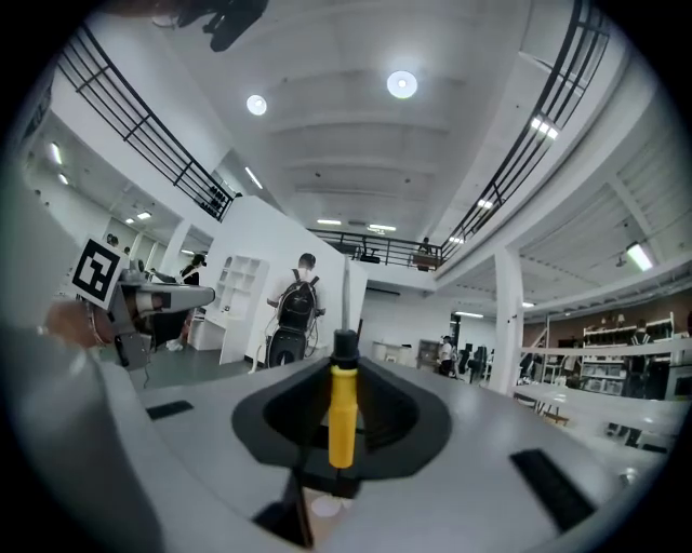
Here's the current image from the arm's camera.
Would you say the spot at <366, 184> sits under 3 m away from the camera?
No.
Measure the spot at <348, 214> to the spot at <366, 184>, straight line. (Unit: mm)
Approximately 1965 mm.
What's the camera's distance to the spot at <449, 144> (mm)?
Approximately 3434 mm.
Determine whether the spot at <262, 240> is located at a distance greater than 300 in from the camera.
No.
